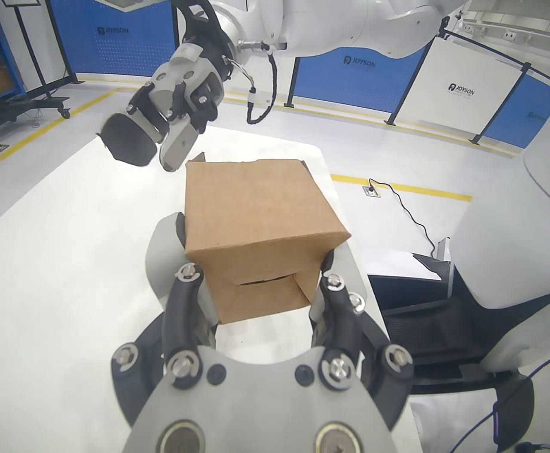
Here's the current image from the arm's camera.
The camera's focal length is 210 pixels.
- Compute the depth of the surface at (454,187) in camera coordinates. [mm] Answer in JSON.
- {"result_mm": 1876}
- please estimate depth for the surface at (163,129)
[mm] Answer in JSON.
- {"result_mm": 227}
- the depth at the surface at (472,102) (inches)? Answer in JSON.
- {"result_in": 101.8}
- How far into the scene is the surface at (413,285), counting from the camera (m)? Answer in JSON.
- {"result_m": 0.630}
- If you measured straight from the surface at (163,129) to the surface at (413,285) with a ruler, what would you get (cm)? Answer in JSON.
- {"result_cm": 76.8}
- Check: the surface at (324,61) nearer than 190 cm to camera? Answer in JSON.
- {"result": false}
